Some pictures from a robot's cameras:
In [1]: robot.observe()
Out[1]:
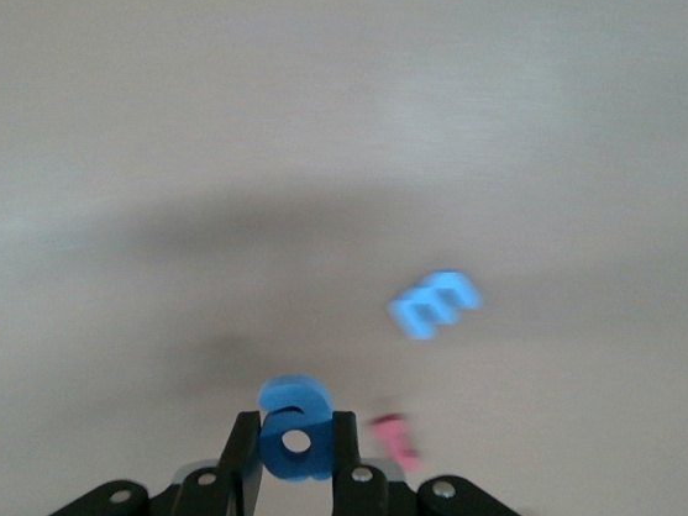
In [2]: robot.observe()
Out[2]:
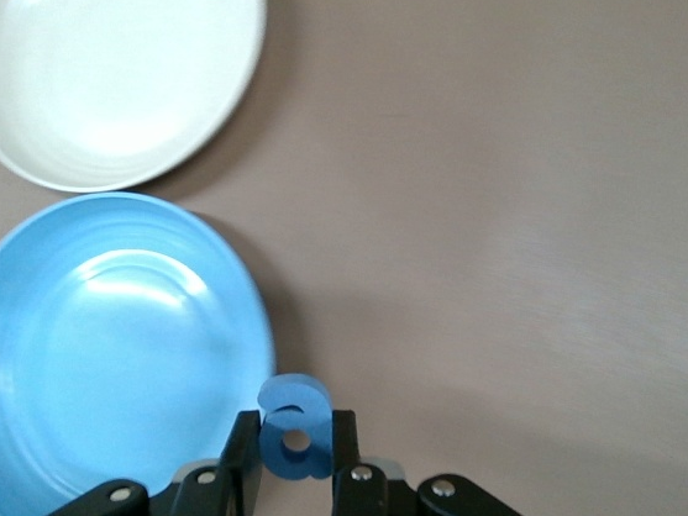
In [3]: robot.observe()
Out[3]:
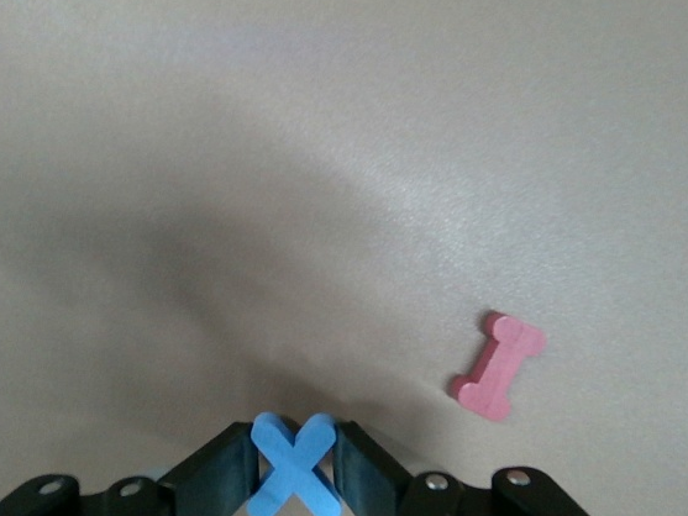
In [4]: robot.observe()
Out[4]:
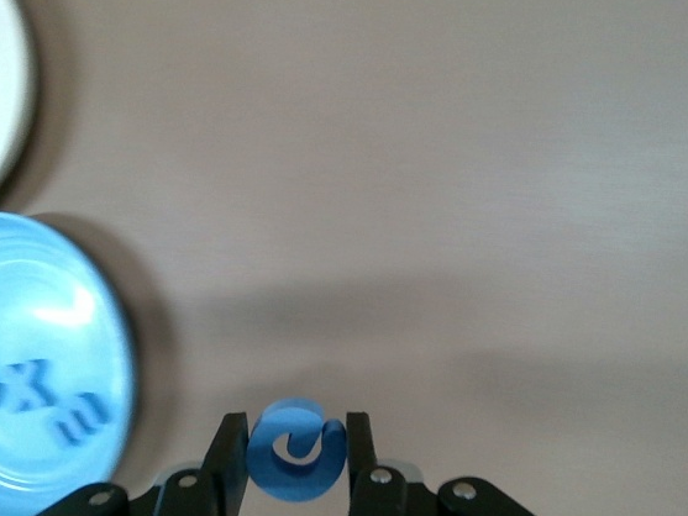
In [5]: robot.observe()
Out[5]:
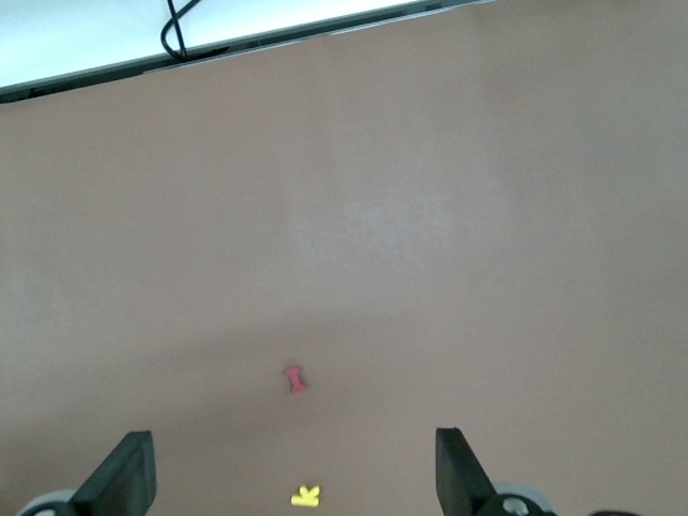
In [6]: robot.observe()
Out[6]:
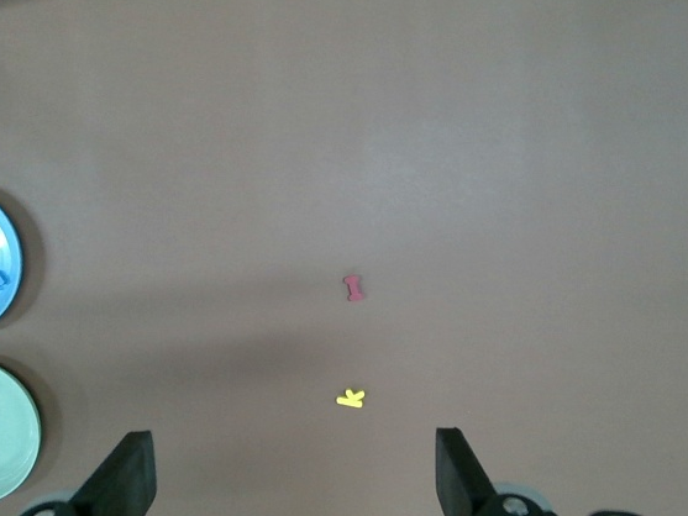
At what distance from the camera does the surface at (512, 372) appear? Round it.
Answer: 24 inches or so.
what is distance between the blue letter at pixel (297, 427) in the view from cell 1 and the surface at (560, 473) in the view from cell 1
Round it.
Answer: Close to 7 inches.
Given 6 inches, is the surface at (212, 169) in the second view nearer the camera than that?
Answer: no
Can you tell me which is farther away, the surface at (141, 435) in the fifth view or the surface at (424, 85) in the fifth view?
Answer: The surface at (424, 85) in the fifth view sits farther back.
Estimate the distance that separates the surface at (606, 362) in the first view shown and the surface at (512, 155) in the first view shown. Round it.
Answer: About 5 inches, straight-line.
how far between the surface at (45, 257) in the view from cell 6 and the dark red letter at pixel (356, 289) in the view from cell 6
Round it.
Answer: About 16 inches, straight-line.
